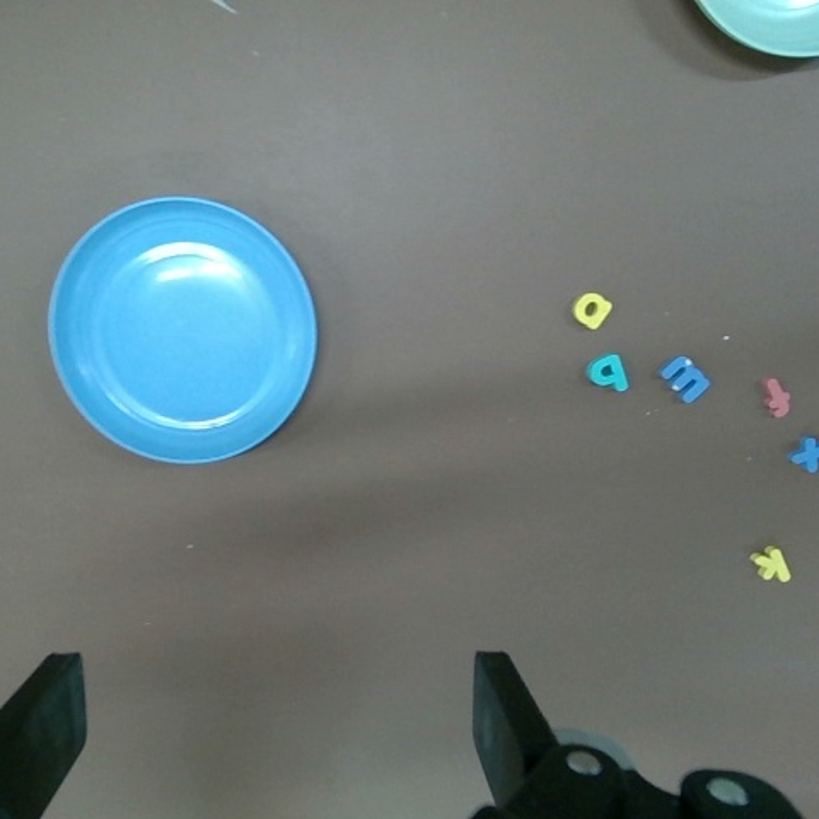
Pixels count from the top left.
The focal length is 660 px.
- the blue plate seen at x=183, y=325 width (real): 199 mm
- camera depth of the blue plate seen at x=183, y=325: 509 mm
